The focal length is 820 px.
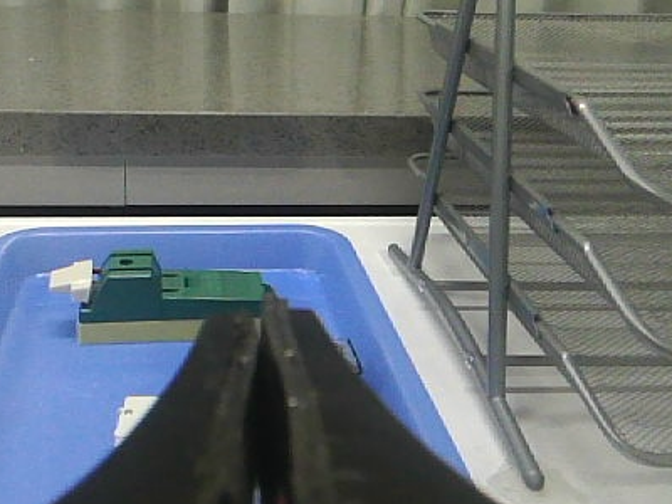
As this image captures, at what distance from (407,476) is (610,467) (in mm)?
414

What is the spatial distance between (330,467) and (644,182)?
319 millimetres

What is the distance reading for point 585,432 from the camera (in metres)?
0.483

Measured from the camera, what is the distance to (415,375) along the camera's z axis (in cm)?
46.3

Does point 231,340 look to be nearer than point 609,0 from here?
Yes

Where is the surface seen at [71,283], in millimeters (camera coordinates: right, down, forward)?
(-164, 20, 504)

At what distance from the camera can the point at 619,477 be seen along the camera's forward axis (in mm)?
451

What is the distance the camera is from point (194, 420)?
86mm

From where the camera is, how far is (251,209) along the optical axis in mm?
741

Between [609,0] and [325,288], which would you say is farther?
[609,0]

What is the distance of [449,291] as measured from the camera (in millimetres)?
604

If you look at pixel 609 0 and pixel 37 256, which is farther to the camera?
pixel 609 0

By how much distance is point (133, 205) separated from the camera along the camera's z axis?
721 mm

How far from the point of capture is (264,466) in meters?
0.105

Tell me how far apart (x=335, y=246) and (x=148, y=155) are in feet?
0.653

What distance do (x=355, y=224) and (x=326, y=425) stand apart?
644 millimetres

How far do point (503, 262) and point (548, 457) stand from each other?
0.341ft

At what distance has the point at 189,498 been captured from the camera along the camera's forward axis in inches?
2.83

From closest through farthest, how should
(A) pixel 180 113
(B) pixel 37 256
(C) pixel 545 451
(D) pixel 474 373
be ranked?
(C) pixel 545 451 → (D) pixel 474 373 → (B) pixel 37 256 → (A) pixel 180 113

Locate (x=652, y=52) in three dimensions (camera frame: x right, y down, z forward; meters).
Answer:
(0.248, -0.158, 0.668)

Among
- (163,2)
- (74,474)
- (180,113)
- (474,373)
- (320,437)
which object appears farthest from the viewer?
(163,2)

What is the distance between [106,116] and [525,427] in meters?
0.410

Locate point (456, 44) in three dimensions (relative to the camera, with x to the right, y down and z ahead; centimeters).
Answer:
(7.7, -13.2, 52.6)
